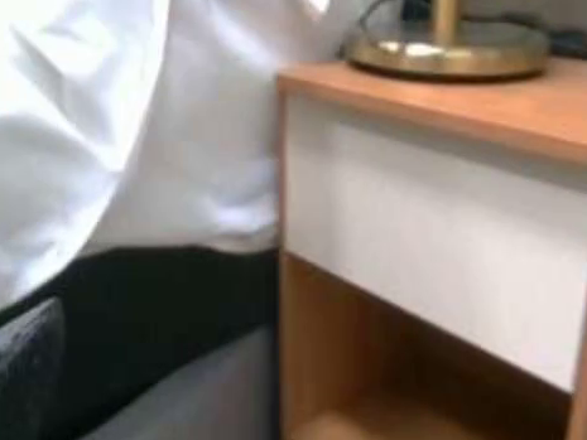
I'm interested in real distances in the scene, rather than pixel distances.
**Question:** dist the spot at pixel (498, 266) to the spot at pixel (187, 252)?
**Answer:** 335 mm

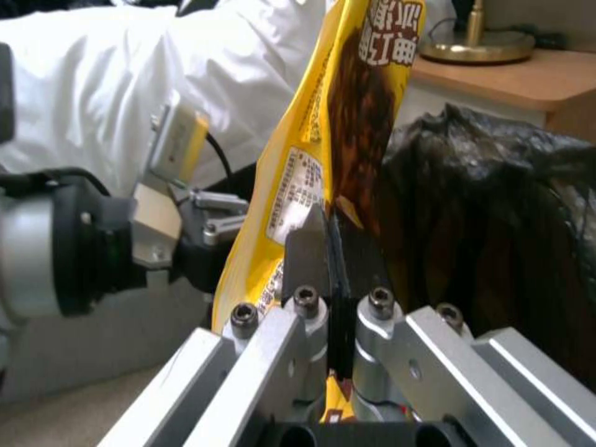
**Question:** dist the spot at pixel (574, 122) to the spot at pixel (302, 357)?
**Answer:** 511 mm

